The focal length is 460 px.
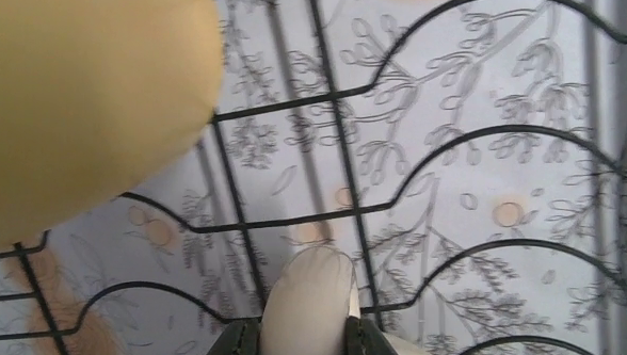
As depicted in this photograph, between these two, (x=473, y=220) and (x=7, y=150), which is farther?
(x=473, y=220)

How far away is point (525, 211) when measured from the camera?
0.16 metres

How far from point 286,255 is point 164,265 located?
5.2 cm

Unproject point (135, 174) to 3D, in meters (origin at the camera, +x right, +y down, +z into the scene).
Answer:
(-0.041, -0.001, 0.103)

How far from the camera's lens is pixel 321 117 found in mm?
158

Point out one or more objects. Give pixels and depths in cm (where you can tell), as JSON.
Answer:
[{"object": "tray wires", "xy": [505, 129]}, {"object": "cream-white cup", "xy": [307, 291], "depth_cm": 9.2}]

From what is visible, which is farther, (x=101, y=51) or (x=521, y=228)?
(x=521, y=228)

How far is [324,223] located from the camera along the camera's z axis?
0.560ft

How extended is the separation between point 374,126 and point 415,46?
2.8cm

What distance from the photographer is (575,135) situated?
0.15 metres

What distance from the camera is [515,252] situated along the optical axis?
163 mm

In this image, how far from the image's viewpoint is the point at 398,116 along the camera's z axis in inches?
6.09

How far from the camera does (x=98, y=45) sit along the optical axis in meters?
0.08

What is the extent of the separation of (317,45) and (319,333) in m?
0.10

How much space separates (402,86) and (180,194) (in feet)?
0.30

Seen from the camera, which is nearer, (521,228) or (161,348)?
(521,228)

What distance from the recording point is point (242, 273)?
18.2 cm

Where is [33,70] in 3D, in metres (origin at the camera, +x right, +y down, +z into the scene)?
(-0.040, -0.015, 0.064)
